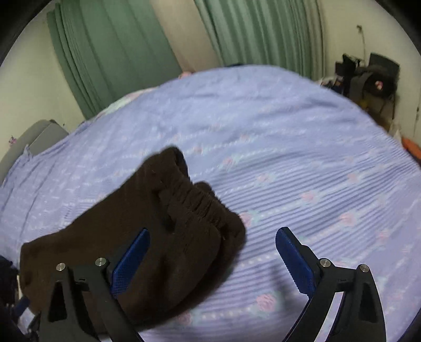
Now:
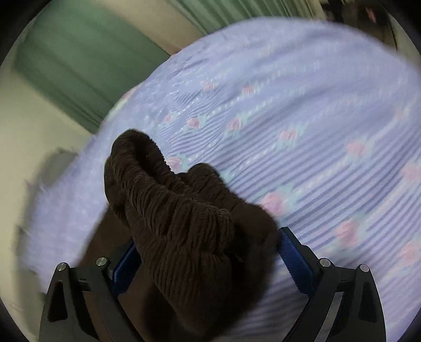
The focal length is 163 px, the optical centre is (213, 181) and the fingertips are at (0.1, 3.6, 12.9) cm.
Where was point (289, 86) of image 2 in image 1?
[275, 145]
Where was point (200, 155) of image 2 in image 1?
[198, 176]
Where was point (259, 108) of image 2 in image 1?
[249, 155]
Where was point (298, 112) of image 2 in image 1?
[275, 165]
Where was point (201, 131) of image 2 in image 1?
[202, 158]
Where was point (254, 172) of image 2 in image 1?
[234, 198]
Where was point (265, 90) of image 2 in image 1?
[257, 142]
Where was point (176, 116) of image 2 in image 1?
[184, 139]
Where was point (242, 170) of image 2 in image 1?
[226, 194]
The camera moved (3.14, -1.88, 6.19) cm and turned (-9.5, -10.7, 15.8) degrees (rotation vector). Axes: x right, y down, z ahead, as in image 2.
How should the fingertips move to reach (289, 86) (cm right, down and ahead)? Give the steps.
In image 1: (275, 145)
Lens distortion: too large to triangulate
Depth by eye ≈ 16.0 cm
Right of the camera ≈ 9.5 cm
Down from the camera ≈ -11.8 cm
Offset = (right, down, depth) − fingertips = (9.5, -11.8, 16.0) − (0.1, 3.6, 12.9) = (9.4, -15.4, 3.1) cm
Is that point where the fingertips would close? no
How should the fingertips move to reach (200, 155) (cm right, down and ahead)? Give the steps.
In image 1: (198, 176)
Lens distortion: small
Corrected for the turn = (198, 176) rotated by (9.5, 10.7, -15.8) degrees = (224, 149)
Disparity in x = 224 − 200 = 24 px
Pixels from centre = 224 − 213 = 11 px
Depth = (focal length × move right − pixels from centre × move ahead) ÷ disparity = (163 × 3.14 − 11 × 6.19) ÷ 24 = (511.82 − 68.09) ÷ 24 = 443.73 ÷ 24 = 18.5 cm
Right of the camera = (x − centre x) × depth ÷ focal length = (200 − 213) × 18.5 ÷ 163 = -1.5 cm
Down from the camera = (y − centre y) × depth ÷ focal length = (155 − 181) × 18.5 ÷ 163 = -3.0 cm
Offset = (right, down, depth) − fingertips = (-1.5, -3.0, 18.5) − (0.1, 3.6, 12.9) = (-1.6, -6.6, 5.6) cm
Is that point where the fingertips would close? no
